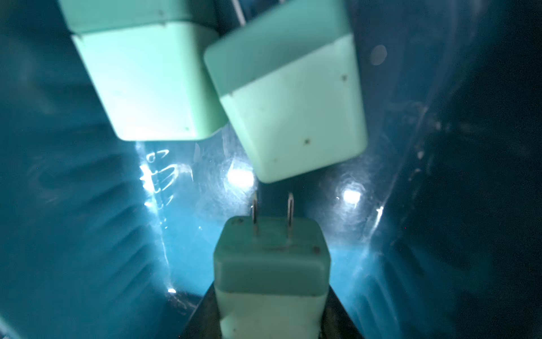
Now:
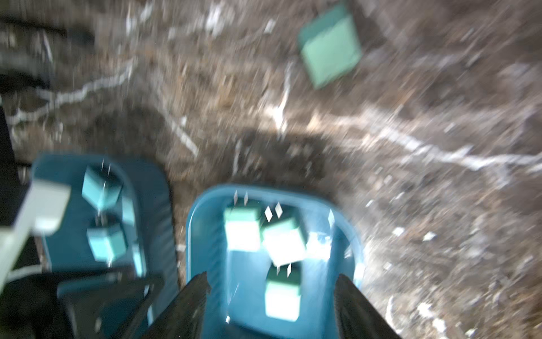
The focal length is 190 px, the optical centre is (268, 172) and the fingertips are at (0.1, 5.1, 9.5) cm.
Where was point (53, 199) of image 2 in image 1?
out of view
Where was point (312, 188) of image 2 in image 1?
out of view
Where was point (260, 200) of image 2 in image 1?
out of view
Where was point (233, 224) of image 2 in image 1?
[103, 42]
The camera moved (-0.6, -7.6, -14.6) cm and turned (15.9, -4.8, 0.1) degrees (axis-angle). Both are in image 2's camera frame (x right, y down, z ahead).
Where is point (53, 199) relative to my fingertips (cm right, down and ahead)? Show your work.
Match in image 1: out of view, so can't triangulate
Estimated depth ≈ 12.3 cm
Right of the camera ≈ -14.0 cm
Down from the camera ≈ 1.6 cm
From the fingertips = (right, down, depth) − fingertips = (-14.0, 1.6, 12.3) − (0.1, 5.1, 9.5) = (-14.1, -3.5, 2.8) cm
Between the fingers? no
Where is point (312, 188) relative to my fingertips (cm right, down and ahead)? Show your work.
Match in image 1: out of view, so can't triangulate
Estimated depth ≈ 21.8 cm
Right of the camera = (x − centre x) × depth ÷ focal length = (312 − 268) × 21.8 ÷ 190 = 5.0 cm
Down from the camera = (y − centre y) × depth ÷ focal length = (188 − 172) × 21.8 ÷ 190 = 1.8 cm
From the fingertips = (right, down, depth) − fingertips = (5.0, 1.8, 21.8) − (0.1, 5.1, 9.5) = (4.9, -3.3, 12.3) cm
Between the fingers? no
